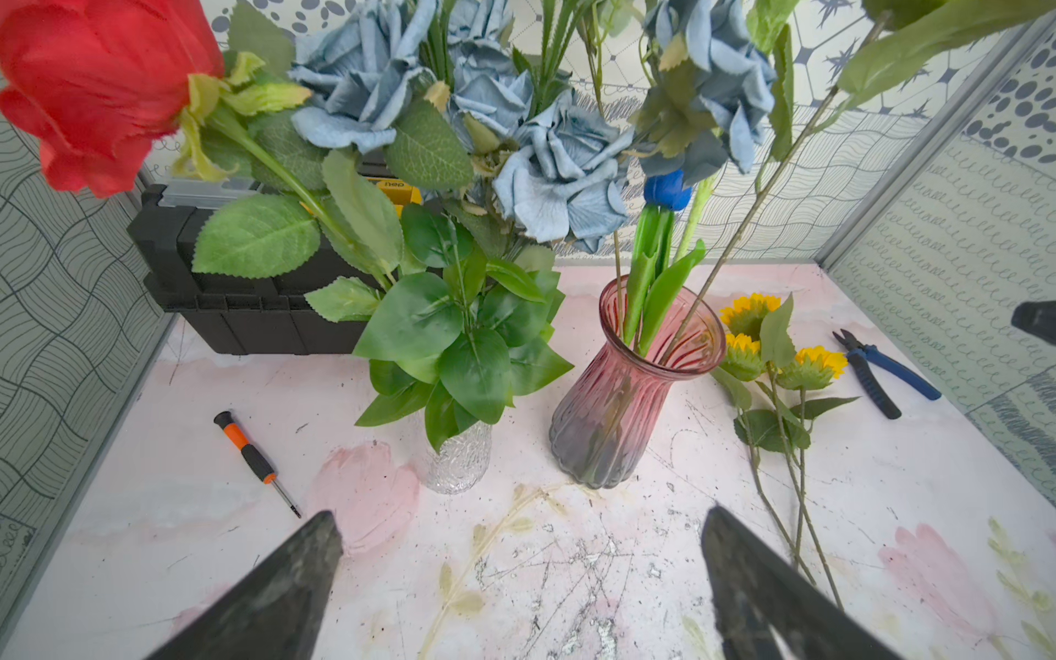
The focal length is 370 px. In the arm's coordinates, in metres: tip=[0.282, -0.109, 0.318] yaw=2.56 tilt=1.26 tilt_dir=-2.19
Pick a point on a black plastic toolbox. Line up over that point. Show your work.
Black plastic toolbox: pixel (229, 308)
Spot straight below the gripper: below the image
Offset right in the image ≈ -0.277 m
Offset up in the image ≈ 0.246 m
Image right, in the arm's axes = (cos(yaw), sin(yaw)) = (cos(2.56), sin(2.56)) = (-0.836, 0.549)
Image up, in the arm's axes = (-sin(yaw), cos(yaw)) = (-0.549, -0.836)
Move = offset right × image right + offset up × image up = -0.277 × (-0.836, 0.549) + 0.246 × (-0.549, -0.836) = (0.097, -0.358) m
New position = tip + move = (0.282, -0.109) + (0.097, -0.358) = (0.379, -0.467) m
Length of the move = √(0.097² + (-0.358)²) = 0.371 m
Lined up already (within 0.02 m)? 0.371 ≥ 0.02, so no
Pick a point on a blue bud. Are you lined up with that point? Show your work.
Blue bud: pixel (665, 188)
Spot straight below the gripper: below the image
Offset right in the image ≈ 0.101 m
Offset up in the image ≈ 0.210 m
Image right, in the arm's axes = (cos(yaw), sin(yaw)) = (cos(2.56), sin(2.56)) = (-0.836, 0.549)
Image up, in the arm's axes = (-sin(yaw), cos(yaw)) = (-0.549, -0.836)
Move = offset right × image right + offset up × image up = 0.101 × (-0.836, 0.549) + 0.210 × (-0.549, -0.836) = (-0.200, -0.120) m
New position = tip + move = (0.282, -0.109) + (-0.200, -0.120) = (0.082, -0.229) m
Length of the move = √((-0.200)² + (-0.120)²) = 0.233 m
Lined up (within 0.02 m)? 0.233 ≥ 0.02, so no
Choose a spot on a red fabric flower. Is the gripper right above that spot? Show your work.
Red fabric flower: pixel (97, 86)
Spot straight below the gripper: below the image
Offset right in the image ≈ -0.125 m
Offset up in the image ≈ 0.082 m
Image right, in the arm's axes = (cos(yaw), sin(yaw)) = (cos(2.56), sin(2.56)) = (-0.836, 0.549)
Image up, in the arm's axes = (-sin(yaw), cos(yaw)) = (-0.549, -0.836)
Move = offset right × image right + offset up × image up = -0.125 × (-0.836, 0.549) + 0.082 × (-0.549, -0.836) = (0.059, -0.137) m
New position = tip + move = (0.282, -0.109) + (0.059, -0.137) = (0.341, -0.246) m
Length of the move = √(0.059² + (-0.137)²) = 0.149 m
Lined up (within 0.02 m)? 0.149 ≥ 0.02, so no
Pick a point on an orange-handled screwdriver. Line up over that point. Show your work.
Orange-handled screwdriver: pixel (252, 451)
Spot straight below the gripper: below the image
Offset right in the image ≈ -0.239 m
Offset up in the image ≈ 0.149 m
Image right, in the arm's axes = (cos(yaw), sin(yaw)) = (cos(2.56), sin(2.56)) = (-0.836, 0.549)
Image up, in the arm's axes = (-sin(yaw), cos(yaw)) = (-0.549, -0.836)
Move = offset right × image right + offset up × image up = -0.239 × (-0.836, 0.549) + 0.149 × (-0.549, -0.836) = (0.118, -0.256) m
New position = tip + move = (0.282, -0.109) + (0.118, -0.256) = (0.400, -0.365) m
Length of the move = √(0.118² + (-0.256)²) = 0.282 m
Lined up already (within 0.02 m)? 0.282 ≥ 0.02, so no
